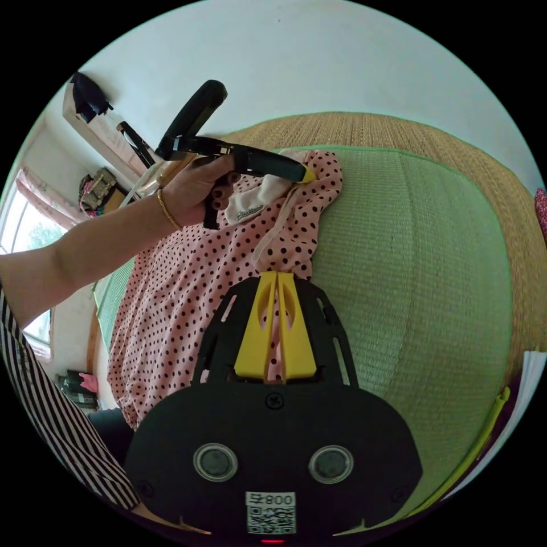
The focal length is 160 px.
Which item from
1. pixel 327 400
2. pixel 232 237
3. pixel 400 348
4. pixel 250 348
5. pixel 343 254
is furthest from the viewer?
pixel 232 237

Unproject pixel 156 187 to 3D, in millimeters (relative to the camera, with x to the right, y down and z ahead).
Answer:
(-594, -460, 593)

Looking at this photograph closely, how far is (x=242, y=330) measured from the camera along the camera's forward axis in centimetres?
7.5

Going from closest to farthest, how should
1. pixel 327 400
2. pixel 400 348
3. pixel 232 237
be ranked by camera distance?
pixel 327 400 < pixel 400 348 < pixel 232 237

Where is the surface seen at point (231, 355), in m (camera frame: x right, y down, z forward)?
(-0.019, 0.033, 0.064)

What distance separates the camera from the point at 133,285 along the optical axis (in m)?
0.37

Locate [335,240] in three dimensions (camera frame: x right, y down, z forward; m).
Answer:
(0.081, -0.053, 0.204)

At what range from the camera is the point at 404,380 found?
0.388 feet

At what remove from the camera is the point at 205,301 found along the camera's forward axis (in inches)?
9.04

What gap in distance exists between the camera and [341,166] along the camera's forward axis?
9.86 inches

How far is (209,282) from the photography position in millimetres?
252

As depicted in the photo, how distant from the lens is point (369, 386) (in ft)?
0.43

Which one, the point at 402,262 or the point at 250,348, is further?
the point at 402,262

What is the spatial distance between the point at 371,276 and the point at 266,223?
0.567 feet

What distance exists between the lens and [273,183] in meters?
0.27

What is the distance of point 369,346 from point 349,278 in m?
0.08

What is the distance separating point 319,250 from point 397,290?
0.11 meters

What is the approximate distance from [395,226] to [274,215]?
0.18 m

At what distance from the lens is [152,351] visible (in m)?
0.25

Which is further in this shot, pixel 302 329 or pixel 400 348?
pixel 400 348

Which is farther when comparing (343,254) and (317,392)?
(343,254)

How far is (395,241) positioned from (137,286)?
0.60 metres

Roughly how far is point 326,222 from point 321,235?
0.079ft
